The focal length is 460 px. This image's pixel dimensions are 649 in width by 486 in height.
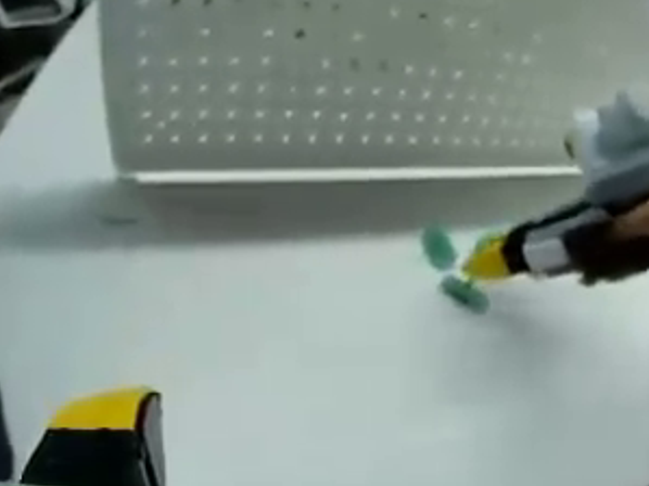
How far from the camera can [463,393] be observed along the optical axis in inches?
12.55

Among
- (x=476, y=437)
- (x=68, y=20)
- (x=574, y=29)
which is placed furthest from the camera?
(x=68, y=20)

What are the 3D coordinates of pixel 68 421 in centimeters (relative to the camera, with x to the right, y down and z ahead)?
(-6.0, 4.2, 8.9)

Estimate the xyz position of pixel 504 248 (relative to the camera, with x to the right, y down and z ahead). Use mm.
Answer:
(135, 6, 330)

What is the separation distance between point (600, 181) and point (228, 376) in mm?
284

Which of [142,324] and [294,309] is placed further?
[294,309]

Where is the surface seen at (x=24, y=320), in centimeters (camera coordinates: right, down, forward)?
(-23.9, 6.8, 30.6)

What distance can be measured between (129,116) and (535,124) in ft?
1.393

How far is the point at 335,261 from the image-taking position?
0.396m

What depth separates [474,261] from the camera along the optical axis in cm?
35.2

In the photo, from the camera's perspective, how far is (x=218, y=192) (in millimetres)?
436

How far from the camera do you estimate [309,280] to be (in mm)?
378

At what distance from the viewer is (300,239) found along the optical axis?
40.9 centimetres

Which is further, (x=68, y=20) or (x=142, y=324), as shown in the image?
(x=68, y=20)

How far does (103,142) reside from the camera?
46.2cm

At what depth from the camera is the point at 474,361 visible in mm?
339

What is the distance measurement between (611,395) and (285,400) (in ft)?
0.854

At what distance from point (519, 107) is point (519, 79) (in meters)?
0.037

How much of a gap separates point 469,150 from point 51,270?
1.428ft

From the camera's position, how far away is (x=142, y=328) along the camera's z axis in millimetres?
325

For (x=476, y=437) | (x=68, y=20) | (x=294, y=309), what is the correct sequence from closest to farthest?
1. (x=476, y=437)
2. (x=294, y=309)
3. (x=68, y=20)

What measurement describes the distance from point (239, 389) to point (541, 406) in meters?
0.222

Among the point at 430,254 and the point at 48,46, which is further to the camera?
the point at 48,46
